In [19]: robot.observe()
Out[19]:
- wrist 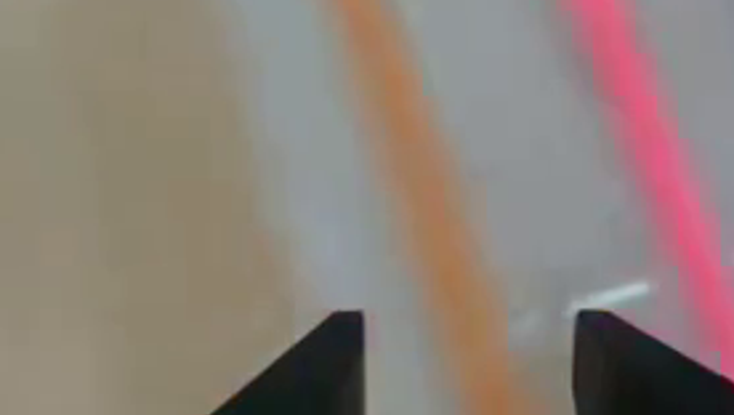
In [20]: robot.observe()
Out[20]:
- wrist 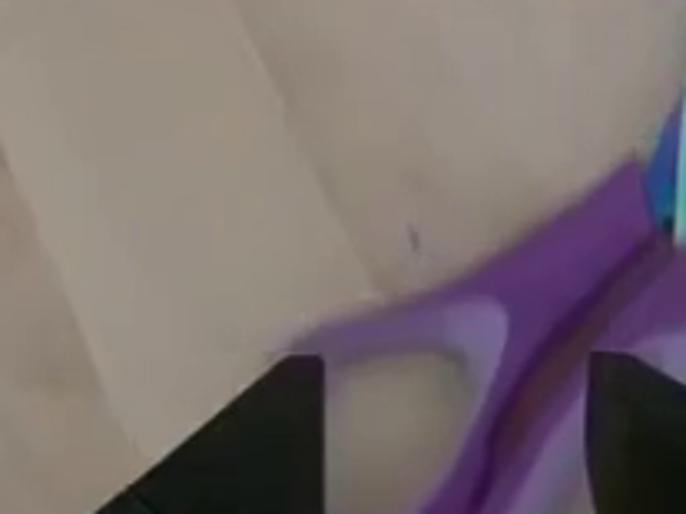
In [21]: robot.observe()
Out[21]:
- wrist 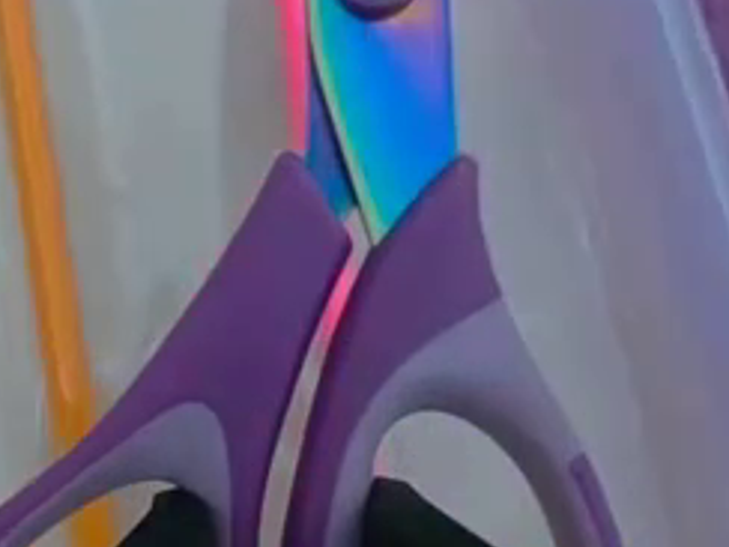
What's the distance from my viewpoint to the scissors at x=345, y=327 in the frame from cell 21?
The estimated depth of the scissors at x=345, y=327 in the frame from cell 21 from the camera is 99 millimetres.
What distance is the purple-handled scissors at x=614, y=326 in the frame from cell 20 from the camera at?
The camera sees the purple-handled scissors at x=614, y=326 in the frame from cell 20 at a depth of 153 millimetres.
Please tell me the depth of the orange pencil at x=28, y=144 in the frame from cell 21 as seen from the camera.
The orange pencil at x=28, y=144 in the frame from cell 21 is at a depth of 174 millimetres.
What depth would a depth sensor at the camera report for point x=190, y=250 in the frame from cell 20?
The camera sees point x=190, y=250 in the frame from cell 20 at a depth of 176 millimetres.
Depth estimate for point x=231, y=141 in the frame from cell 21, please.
Seen from the camera, point x=231, y=141 in the frame from cell 21 lies at a depth of 185 millimetres.
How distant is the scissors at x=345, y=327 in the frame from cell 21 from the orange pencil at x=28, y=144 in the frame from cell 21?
As the crow flies, the orange pencil at x=28, y=144 in the frame from cell 21 to the scissors at x=345, y=327 in the frame from cell 21 is 100 millimetres.
